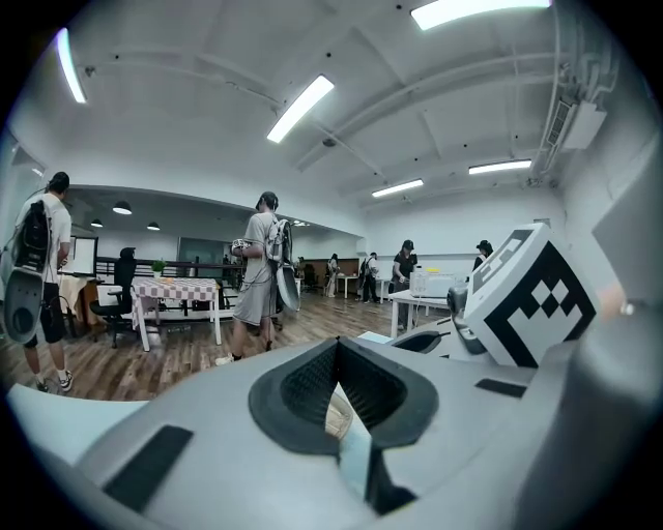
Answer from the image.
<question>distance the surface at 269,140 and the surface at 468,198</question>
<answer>15.3 ft.</answer>
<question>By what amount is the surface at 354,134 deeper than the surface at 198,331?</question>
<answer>1.6 ft.</answer>
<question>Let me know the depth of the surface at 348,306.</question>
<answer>12.4 ft.</answer>
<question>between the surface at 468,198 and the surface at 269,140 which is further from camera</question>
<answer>The surface at 468,198.</answer>
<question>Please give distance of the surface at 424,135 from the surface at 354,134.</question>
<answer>4.1 ft.</answer>
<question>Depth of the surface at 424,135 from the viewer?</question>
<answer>6.8 ft.</answer>
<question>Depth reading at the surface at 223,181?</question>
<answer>7.5 ft.</answer>
